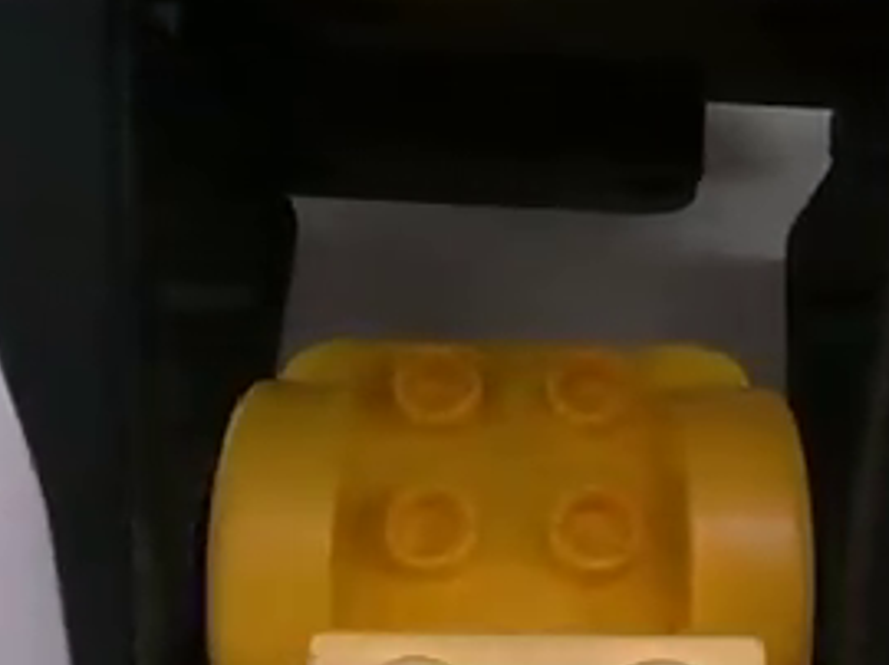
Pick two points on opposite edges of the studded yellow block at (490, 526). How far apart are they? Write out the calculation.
True span ≈ 5.6 cm
Endpoints: (210, 542), (808, 509)
Apparent span = √((808 − 210)² + (542 − 509)²) = 599 px
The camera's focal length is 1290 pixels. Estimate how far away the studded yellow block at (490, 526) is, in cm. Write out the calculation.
Depth = focal length × true span / apparent span = 1290 × 5.6 / 599 = 12.1 cm
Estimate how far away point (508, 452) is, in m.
0.129
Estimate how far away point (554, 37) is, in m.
0.112
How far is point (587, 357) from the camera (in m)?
0.135
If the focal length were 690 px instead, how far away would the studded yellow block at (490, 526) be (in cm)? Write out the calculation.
Depth = focal length × true span / apparent span = 690 × 5.6 / 599 = 6.5 cm
